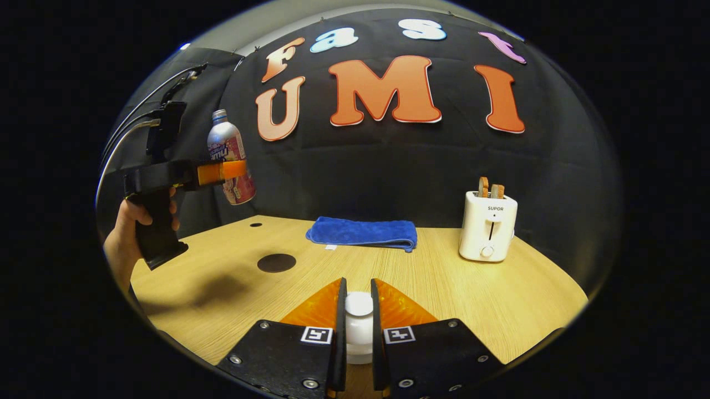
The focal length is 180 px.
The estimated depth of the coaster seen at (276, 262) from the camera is 38.2 centimeters.
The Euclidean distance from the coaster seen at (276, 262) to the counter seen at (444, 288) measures 37.7 centimeters.
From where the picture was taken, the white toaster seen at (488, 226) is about 29.3 centimeters away.
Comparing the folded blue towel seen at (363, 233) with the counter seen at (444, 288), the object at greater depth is the folded blue towel.
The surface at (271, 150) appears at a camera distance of 65.9 centimeters.
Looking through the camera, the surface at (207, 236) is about 51.6 centimeters away.
